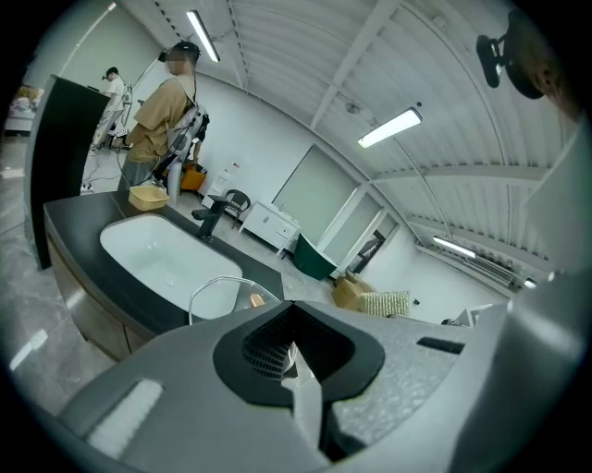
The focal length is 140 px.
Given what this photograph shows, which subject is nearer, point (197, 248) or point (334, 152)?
point (197, 248)

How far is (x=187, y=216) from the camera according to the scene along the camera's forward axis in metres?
1.977

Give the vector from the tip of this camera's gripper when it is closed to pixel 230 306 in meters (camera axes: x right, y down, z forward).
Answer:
(-0.185, 0.151, 0.233)

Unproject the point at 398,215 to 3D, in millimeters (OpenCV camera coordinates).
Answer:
(3159, -529, 3658)

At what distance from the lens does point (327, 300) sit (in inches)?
99.06

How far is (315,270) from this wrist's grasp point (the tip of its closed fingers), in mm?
3007

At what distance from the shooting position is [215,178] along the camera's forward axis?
8.604ft

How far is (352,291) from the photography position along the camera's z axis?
7.924ft

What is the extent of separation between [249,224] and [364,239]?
120.83 inches

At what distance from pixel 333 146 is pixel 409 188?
6.543 feet

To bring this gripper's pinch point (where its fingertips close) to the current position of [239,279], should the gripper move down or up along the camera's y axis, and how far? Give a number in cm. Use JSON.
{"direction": "down", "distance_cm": 10.6}

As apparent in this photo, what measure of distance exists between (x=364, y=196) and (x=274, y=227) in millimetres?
2540

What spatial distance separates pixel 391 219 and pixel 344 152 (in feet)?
8.157

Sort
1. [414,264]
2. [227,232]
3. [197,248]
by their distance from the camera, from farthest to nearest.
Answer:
[414,264], [227,232], [197,248]

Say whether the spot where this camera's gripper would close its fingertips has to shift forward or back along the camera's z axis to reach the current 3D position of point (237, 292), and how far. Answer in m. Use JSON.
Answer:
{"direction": "forward", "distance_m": 0.295}

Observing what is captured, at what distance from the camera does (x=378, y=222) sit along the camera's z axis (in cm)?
360.9

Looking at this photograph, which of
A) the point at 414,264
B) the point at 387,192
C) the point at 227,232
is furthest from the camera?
the point at 414,264

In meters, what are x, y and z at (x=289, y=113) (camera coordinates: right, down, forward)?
(-0.097, -2.708, 2.568)

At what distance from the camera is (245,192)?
306.3 centimetres

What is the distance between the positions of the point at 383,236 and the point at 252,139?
4.521m

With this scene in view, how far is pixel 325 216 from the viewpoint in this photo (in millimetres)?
3516

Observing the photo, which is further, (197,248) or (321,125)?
(321,125)

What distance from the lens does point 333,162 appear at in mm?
3212

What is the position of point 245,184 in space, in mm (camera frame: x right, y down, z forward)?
(-1120, -1125, 3017)

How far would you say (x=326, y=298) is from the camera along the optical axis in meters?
2.578

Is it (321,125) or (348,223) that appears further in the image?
(348,223)

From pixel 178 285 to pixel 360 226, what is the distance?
3950 mm
